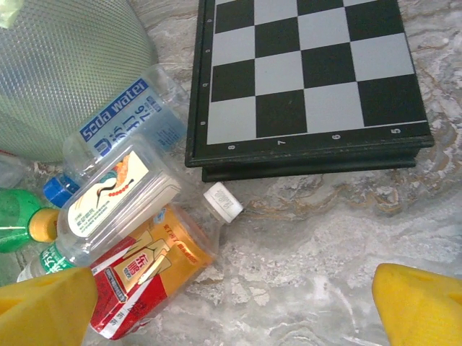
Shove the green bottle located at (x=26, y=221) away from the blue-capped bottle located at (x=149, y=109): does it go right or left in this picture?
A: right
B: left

B

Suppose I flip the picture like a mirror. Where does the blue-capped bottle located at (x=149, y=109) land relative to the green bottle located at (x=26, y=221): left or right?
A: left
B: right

A

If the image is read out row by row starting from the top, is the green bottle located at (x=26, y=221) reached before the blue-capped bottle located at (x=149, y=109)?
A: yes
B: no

B

